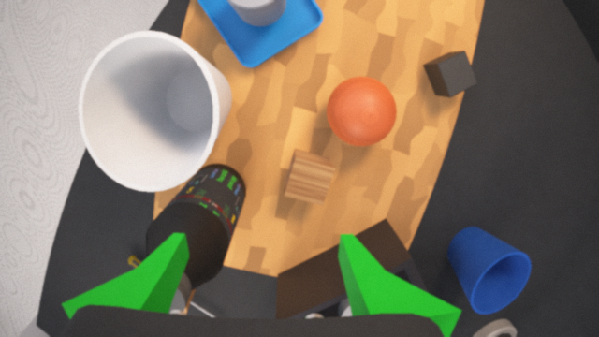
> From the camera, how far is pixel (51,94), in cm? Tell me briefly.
Pixel (51,94) sits about 95 centimeters away.
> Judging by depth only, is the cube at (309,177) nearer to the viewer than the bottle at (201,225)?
no
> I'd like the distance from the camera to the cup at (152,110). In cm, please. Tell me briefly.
The cup at (152,110) sits about 23 centimeters away.
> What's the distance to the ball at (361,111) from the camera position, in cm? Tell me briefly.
21 centimeters or so.
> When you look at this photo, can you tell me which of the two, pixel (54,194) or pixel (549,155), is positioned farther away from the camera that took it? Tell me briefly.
Pixel (54,194) is deeper.
